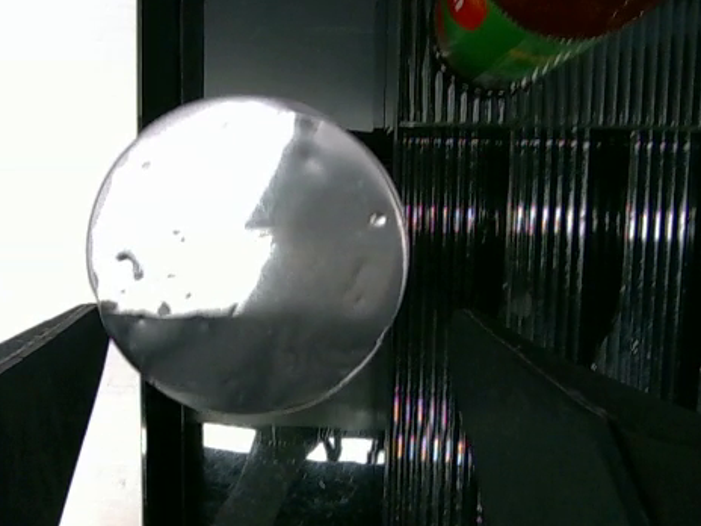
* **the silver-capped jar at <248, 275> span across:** 54 mm
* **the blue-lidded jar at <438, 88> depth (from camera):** no blue-lidded jar in this image
